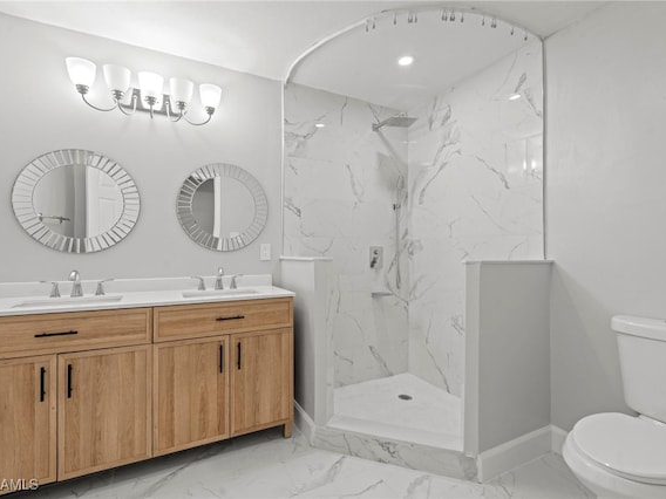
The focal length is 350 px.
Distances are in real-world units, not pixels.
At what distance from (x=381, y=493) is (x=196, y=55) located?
270 cm

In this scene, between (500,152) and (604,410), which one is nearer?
(604,410)

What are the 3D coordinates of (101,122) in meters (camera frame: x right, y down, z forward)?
(-1.36, -0.75, 2.05)

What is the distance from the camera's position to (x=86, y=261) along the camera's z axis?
2.01 meters

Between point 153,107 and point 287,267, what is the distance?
1.32 m

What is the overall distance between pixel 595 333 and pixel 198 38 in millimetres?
2758

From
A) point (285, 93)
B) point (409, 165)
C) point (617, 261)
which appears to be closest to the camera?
point (617, 261)

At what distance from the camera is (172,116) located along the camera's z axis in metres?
2.23

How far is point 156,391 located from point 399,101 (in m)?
2.63

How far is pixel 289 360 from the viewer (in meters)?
2.06

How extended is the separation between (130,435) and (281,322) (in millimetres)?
895

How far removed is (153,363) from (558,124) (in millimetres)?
2544

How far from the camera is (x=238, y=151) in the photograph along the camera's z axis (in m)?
2.45

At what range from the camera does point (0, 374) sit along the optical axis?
4.69ft

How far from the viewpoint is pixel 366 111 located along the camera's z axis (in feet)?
9.42

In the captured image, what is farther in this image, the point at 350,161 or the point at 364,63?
the point at 350,161

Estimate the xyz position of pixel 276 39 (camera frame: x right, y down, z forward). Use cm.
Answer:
(-34, -126, 208)

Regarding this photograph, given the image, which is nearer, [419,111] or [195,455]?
[195,455]

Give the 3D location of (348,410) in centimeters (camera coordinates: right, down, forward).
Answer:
(10, 106, 230)

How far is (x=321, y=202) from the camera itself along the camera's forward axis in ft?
8.94

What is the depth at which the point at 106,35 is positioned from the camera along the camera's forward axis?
2048mm

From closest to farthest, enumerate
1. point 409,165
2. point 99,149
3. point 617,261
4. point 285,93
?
point 617,261 < point 99,149 < point 285,93 < point 409,165

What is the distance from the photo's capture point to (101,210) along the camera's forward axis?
6.73ft
